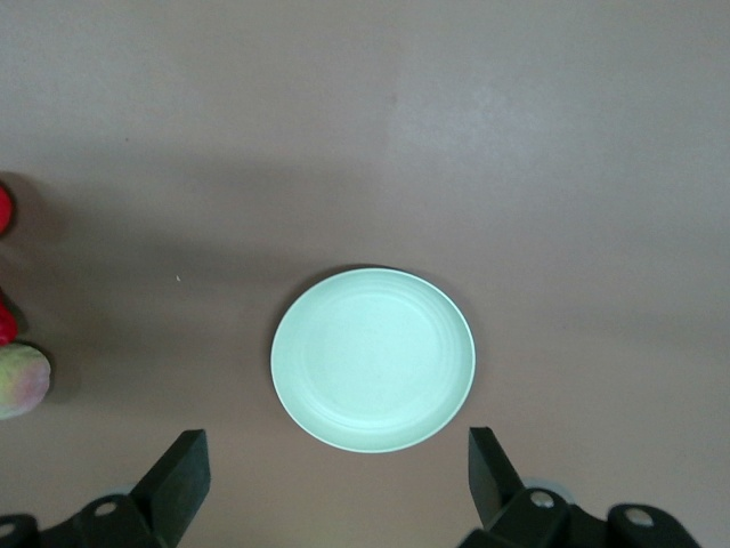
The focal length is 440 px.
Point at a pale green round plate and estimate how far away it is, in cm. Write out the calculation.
Position in the image: (373, 347)
Edge pixels: (272, 360), (473, 360)
Size in pixels = 473 - 272 = 201 px
Actual size ≈ 22.2 cm
Depth = focal length × actual size / size in pixels = 440 × 22.2 / 201 = 48.6 cm
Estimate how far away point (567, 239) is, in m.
0.471
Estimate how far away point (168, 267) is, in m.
0.477
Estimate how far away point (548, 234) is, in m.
0.469
